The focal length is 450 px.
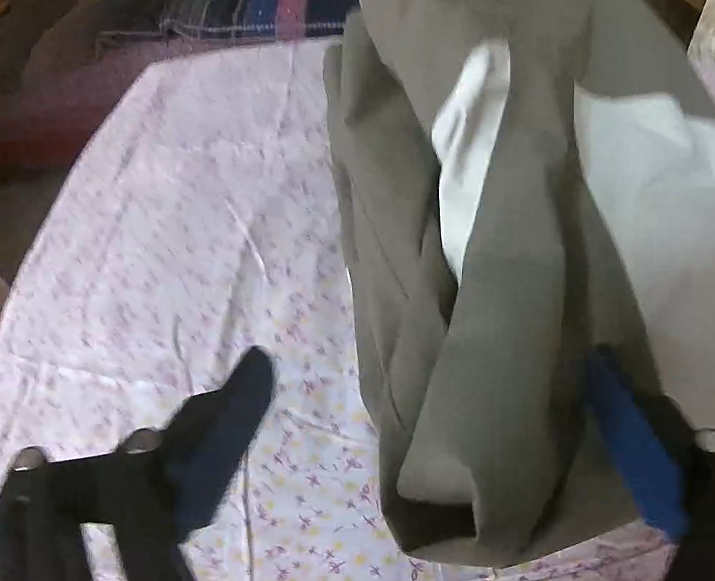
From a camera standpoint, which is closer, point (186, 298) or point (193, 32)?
point (186, 298)

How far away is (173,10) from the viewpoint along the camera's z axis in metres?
1.05

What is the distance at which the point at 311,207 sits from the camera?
0.931 ft

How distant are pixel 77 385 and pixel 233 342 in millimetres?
105

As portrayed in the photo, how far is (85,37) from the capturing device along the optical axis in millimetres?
1098

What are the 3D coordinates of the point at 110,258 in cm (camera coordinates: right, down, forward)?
(-17.1, -1.6, 27.4)

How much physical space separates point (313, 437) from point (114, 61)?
1363mm

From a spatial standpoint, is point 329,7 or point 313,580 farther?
point 329,7

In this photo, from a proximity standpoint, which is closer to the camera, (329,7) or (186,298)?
(186,298)

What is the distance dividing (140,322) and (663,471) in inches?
10.17

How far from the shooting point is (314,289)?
248 mm

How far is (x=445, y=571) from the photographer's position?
0.529 feet

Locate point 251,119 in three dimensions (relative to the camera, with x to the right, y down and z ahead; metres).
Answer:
(-0.092, -0.138, 0.346)

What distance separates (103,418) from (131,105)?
320 millimetres

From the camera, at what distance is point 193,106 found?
367 mm

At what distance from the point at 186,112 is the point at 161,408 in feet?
0.89

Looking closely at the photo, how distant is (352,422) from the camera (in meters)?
0.20

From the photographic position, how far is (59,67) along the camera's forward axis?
3.599 feet

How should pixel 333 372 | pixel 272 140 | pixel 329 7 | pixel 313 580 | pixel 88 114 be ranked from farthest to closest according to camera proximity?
pixel 88 114, pixel 329 7, pixel 272 140, pixel 333 372, pixel 313 580

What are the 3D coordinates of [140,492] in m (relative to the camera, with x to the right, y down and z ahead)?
(-0.036, 0.033, 0.061)

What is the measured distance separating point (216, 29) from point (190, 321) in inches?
43.56

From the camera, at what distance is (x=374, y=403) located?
0.20 metres

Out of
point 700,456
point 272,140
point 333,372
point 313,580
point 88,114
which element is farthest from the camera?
point 88,114
